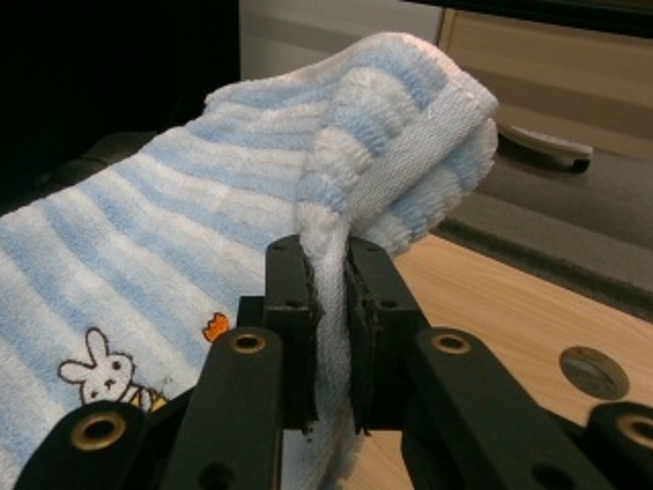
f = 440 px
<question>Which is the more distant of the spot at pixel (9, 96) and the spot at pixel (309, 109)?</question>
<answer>the spot at pixel (9, 96)</answer>
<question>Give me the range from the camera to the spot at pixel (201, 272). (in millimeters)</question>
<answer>135 mm</answer>
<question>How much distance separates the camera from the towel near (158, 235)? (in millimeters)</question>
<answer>156 mm</answer>
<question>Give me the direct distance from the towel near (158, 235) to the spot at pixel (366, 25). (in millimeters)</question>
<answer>1349 mm</answer>
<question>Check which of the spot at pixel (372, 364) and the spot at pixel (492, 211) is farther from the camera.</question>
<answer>the spot at pixel (492, 211)</answer>
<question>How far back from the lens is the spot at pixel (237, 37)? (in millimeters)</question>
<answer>1442 mm</answer>
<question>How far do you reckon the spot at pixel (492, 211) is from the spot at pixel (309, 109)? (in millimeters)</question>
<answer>1451 mm</answer>
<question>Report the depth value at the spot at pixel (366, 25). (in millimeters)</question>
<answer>1327 mm</answer>
